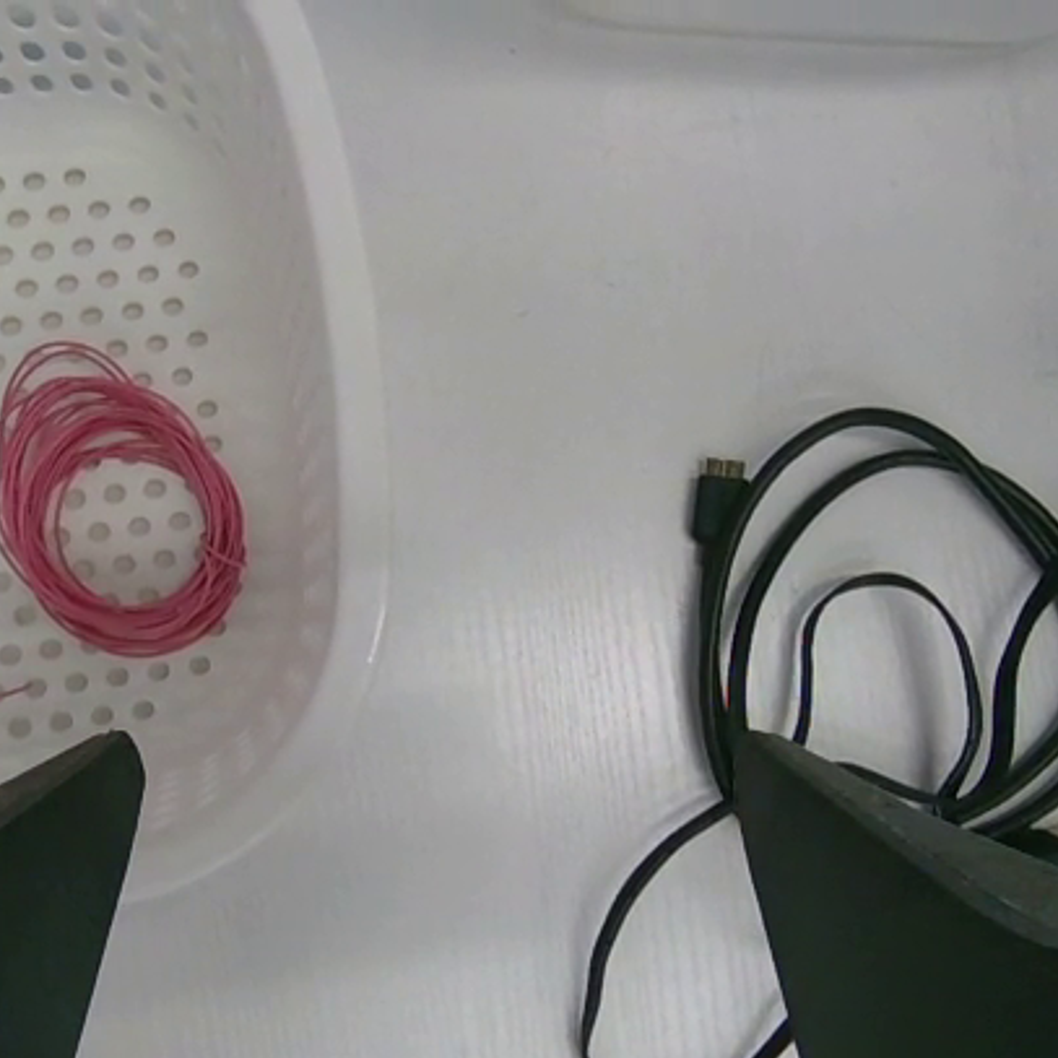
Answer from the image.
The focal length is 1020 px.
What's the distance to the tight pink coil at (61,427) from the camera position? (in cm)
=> Approximately 29 cm.
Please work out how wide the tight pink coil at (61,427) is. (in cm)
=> Approximately 6 cm.
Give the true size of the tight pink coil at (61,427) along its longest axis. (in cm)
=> Approximately 9 cm.
